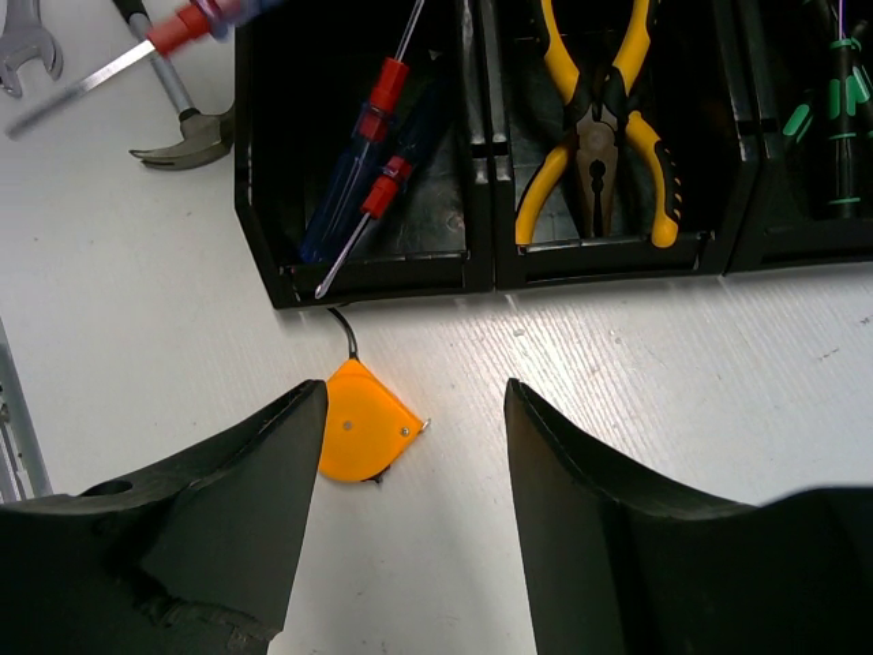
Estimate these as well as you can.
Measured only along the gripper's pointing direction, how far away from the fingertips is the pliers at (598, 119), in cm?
18.5
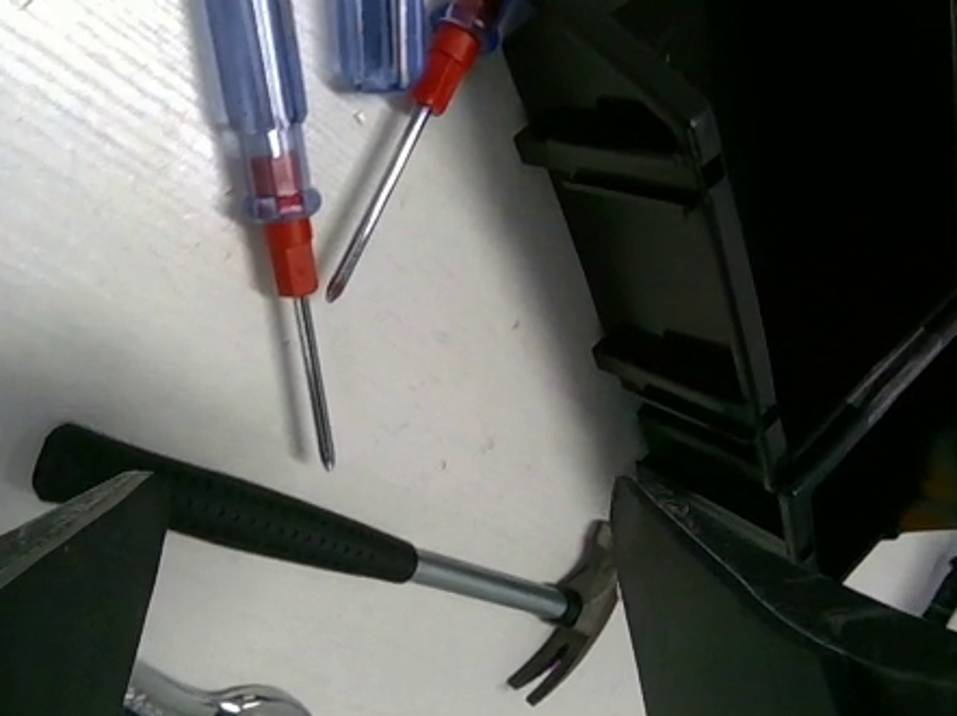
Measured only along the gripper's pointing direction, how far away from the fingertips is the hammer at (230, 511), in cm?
4.9
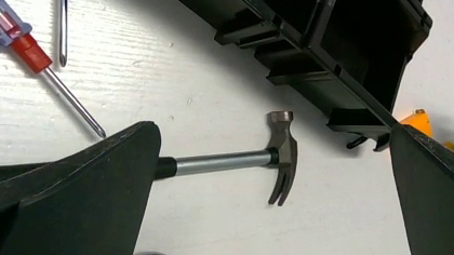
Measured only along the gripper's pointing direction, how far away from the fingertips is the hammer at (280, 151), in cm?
10.6
